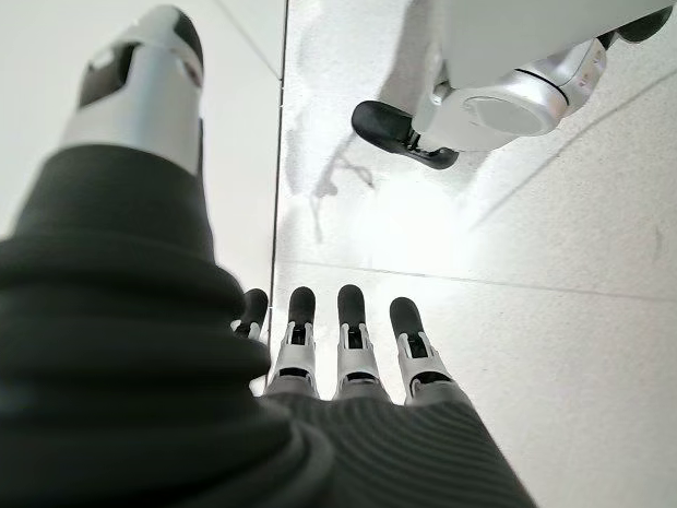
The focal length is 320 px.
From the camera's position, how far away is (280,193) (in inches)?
21.56

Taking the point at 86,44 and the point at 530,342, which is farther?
the point at 530,342

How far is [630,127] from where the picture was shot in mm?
543

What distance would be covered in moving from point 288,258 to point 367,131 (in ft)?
0.806

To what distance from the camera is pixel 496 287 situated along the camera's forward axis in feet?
1.899

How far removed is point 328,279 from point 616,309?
487 mm

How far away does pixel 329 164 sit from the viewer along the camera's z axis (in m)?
0.539

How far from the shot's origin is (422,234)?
1.853ft

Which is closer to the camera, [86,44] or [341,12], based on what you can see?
[86,44]

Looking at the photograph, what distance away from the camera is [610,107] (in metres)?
0.538

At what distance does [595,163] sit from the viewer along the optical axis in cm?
55.1

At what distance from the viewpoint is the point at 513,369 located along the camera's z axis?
0.599m

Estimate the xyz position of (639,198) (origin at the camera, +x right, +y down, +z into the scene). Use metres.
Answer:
(0.483, -0.090, 0.558)

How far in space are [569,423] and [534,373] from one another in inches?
4.58

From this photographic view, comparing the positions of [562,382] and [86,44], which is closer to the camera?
[86,44]

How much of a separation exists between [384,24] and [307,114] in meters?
0.178

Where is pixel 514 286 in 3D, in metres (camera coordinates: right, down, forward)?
(0.298, 0.056, 0.579)

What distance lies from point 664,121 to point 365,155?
1.549 ft

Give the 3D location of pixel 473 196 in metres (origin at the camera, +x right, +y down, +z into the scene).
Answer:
(0.222, -0.096, 0.558)

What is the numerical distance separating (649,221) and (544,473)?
1.572 ft

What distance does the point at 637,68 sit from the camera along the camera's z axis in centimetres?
52.9
